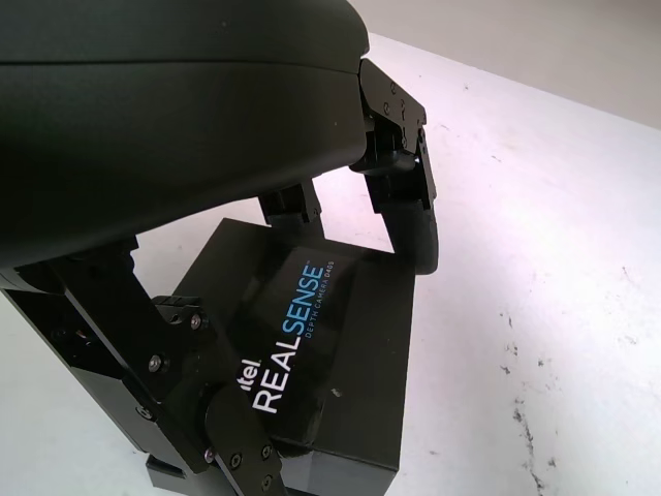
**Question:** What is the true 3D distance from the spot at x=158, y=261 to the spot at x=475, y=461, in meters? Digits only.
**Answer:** 0.204

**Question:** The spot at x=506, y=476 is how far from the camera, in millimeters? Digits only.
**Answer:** 197

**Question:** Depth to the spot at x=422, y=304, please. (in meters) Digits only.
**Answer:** 0.255

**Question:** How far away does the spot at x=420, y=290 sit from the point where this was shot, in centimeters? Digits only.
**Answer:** 26.2

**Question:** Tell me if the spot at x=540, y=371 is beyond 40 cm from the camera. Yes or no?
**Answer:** no

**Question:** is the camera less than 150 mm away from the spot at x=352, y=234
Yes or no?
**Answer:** no

